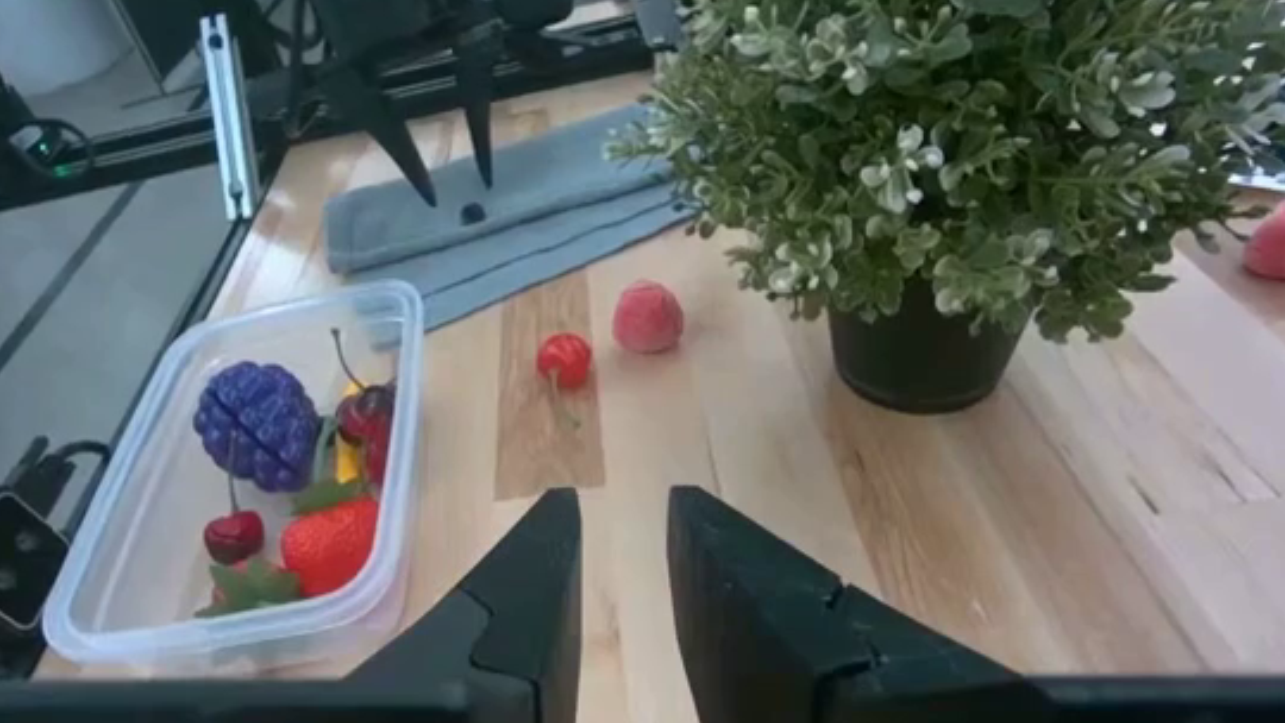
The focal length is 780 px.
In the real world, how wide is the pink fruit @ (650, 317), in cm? 3.0 cm
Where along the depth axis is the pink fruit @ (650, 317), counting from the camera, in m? 0.348 m
